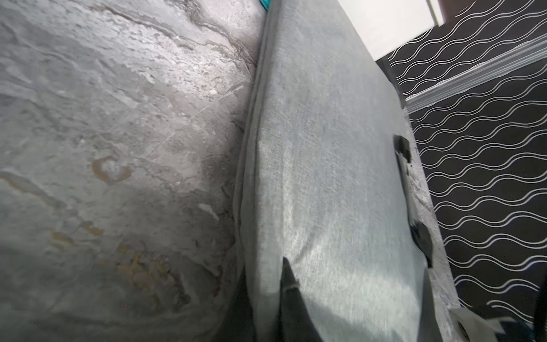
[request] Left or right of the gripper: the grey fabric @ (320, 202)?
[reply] right
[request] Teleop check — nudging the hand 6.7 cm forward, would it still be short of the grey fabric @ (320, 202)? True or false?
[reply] false
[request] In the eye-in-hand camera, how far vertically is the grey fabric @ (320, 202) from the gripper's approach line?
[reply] 1.8 cm up
